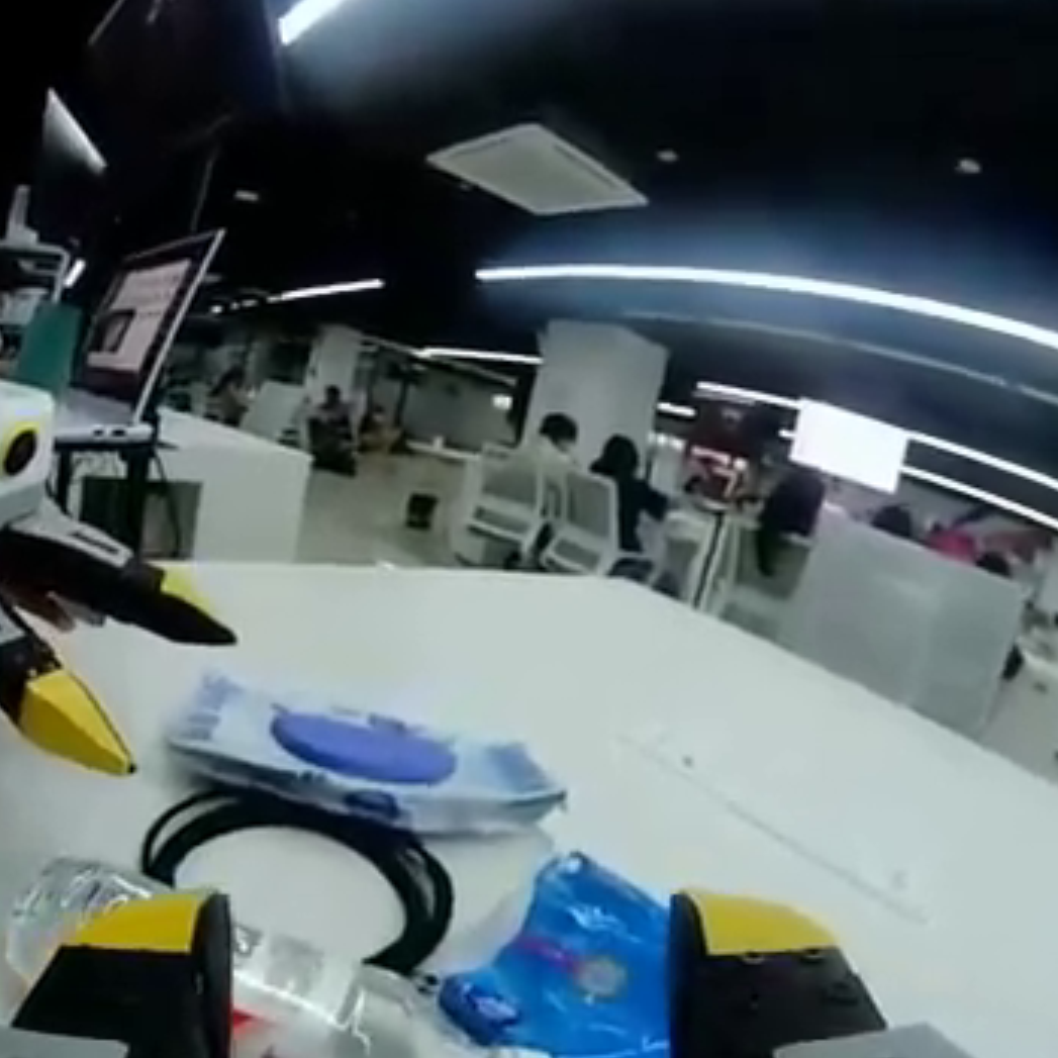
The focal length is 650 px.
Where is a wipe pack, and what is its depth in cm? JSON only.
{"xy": [356, 762], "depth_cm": 32.7}
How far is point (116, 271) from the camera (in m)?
0.806
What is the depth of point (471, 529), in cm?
374.0
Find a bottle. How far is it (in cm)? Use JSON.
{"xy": [341, 1056], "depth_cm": 14.1}
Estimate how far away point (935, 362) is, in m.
3.323
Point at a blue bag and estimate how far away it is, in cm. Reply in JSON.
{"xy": [577, 989], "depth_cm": 19.3}
